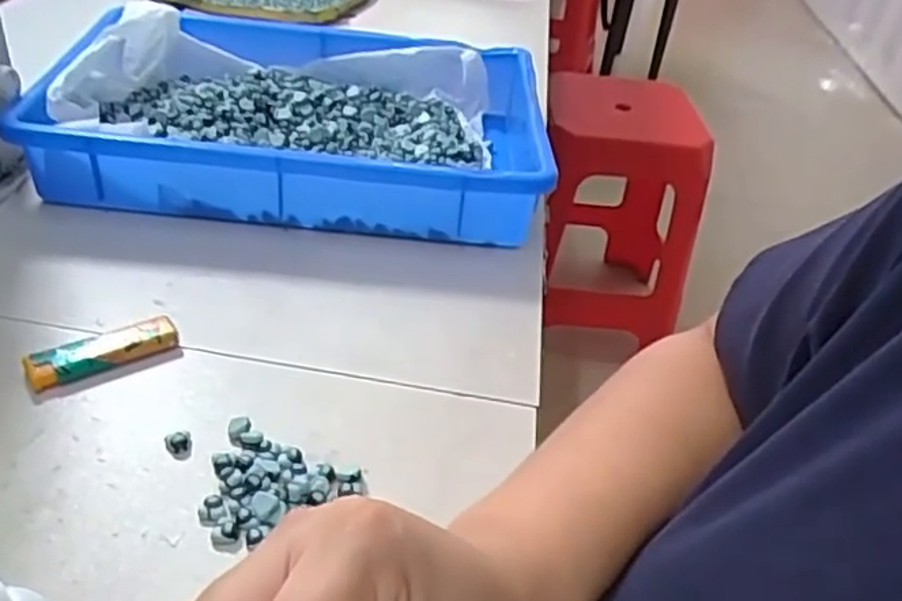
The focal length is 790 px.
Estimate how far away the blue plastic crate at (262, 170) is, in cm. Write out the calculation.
Edge pixels: (0, 120), (556, 174)
True size ≈ 43.4 cm
Size in the image = sqrt((556 - 0)^2 + (174 - 120)^2) = 559 px
Distance from the camera = focal length * true size / size in the image = 790 * 43.4 / 559 = 61.3 cm
